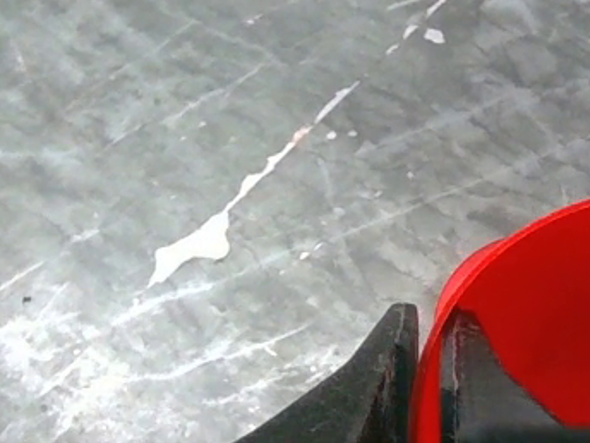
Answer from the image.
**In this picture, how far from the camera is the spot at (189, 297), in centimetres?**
30.6 centimetres

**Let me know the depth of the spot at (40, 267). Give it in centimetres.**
31.6 centimetres

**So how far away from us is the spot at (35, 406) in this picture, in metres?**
0.309 metres

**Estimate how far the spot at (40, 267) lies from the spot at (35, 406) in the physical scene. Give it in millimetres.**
53 millimetres

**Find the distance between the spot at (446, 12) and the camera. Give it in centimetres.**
30.8 centimetres

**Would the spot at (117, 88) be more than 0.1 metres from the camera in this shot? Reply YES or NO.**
YES

